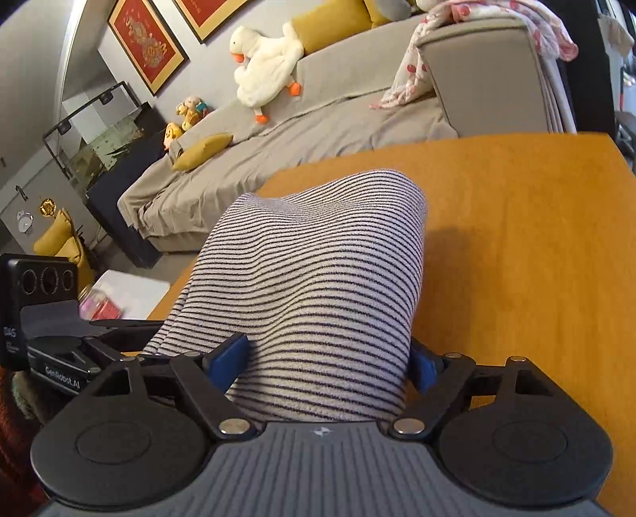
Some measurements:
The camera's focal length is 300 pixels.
### What is the depth value of point (185, 252)? Report lengths in mm. Roughly is fine.
It's roughly 1999 millimeters from the lens.

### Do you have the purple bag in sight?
no

### Give the pixel coordinates of any table.
(516, 222)

### depth of point (541, 248)
Report lengths in mm. Roughly is fine.
About 159 millimeters.

